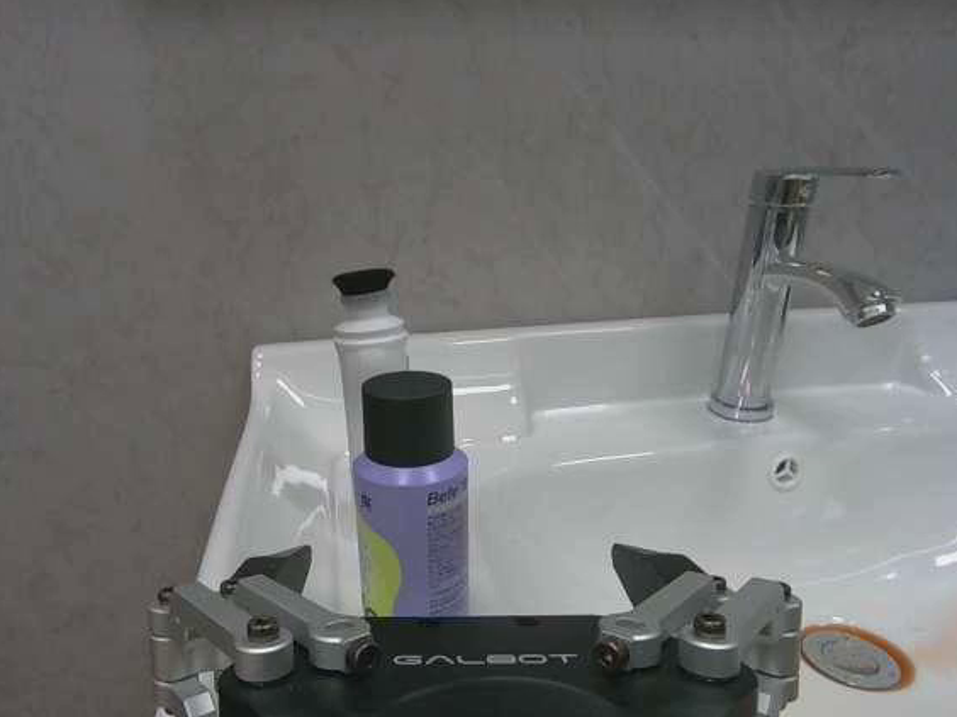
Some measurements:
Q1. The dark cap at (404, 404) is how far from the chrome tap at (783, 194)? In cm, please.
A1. Roughly 39 cm in a straight line.

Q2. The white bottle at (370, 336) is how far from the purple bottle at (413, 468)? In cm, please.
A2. Roughly 12 cm in a straight line.

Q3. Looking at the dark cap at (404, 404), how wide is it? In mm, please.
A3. About 32 mm, judging by the image.

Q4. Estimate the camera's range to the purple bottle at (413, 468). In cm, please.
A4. It's 24 cm away.

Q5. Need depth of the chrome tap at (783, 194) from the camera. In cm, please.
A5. 48 cm or so.

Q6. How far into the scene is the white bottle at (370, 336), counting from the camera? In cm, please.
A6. 34 cm or so.

